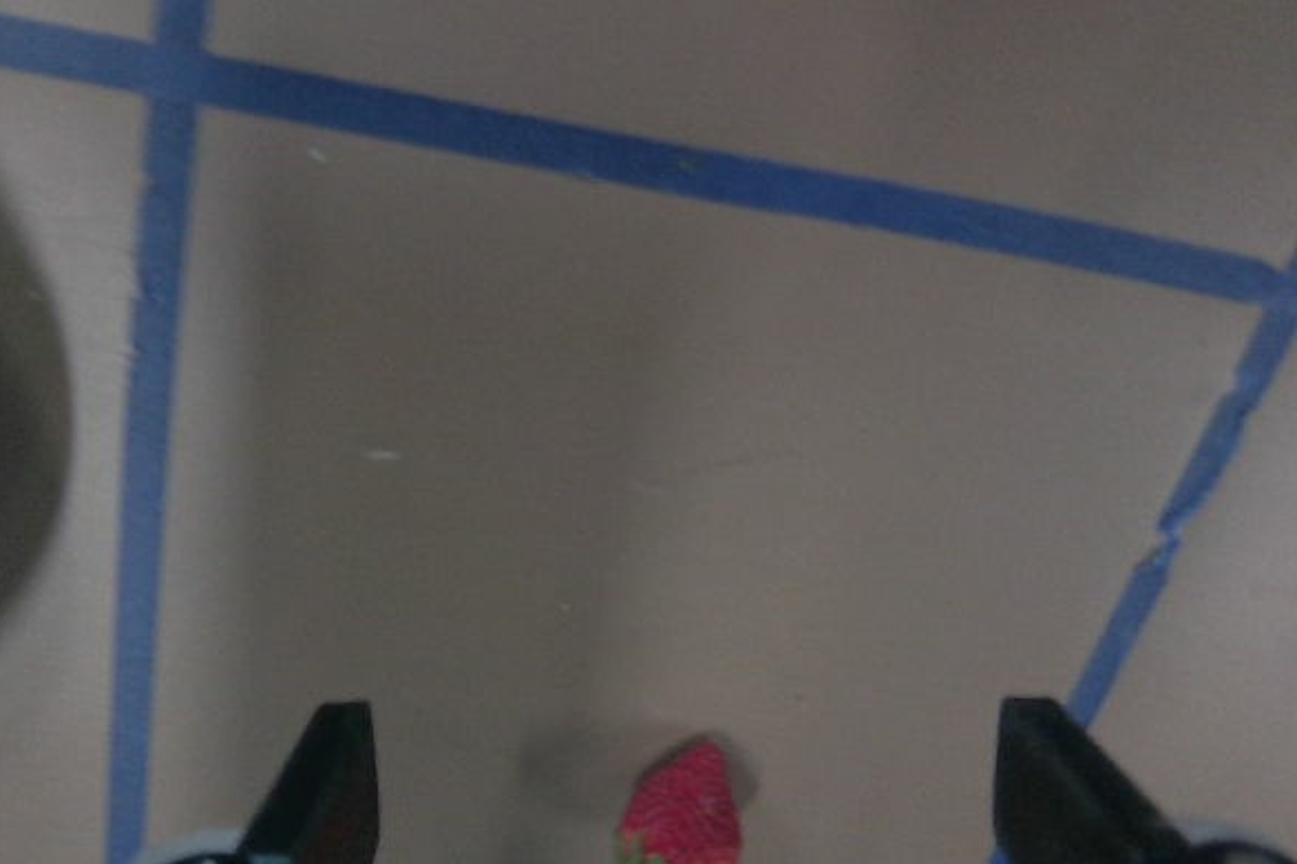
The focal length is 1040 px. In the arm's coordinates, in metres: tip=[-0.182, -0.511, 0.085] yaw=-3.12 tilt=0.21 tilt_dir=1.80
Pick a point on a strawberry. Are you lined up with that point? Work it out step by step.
Strawberry: at (681, 836)
Going straight down, the gripper lands at: (647, 489)
Offset right in the image ≈ 0.006 m
Offset up in the image ≈ -0.083 m
Image right, in the arm's axes = (cos(yaw), sin(yaw)) = (cos(-3.12), sin(-3.12)) = (-1.000, -0.022)
Image up, in the arm's axes = (-sin(yaw), cos(yaw)) = (0.022, -1.000)
Move = offset right × image right + offset up × image up = 0.006 × (-1.000, -0.022) + (-0.083) × (0.022, -1.000) = (-0.008, 0.083) m
New position = tip + move = (-0.182, -0.511) + (-0.008, 0.083) = (-0.190, -0.428) m
Length of the move = √((-0.008)² + 0.083²) = 0.083 m
Lined up (within 0.02 m)? 0.083 ≥ 0.02, so no
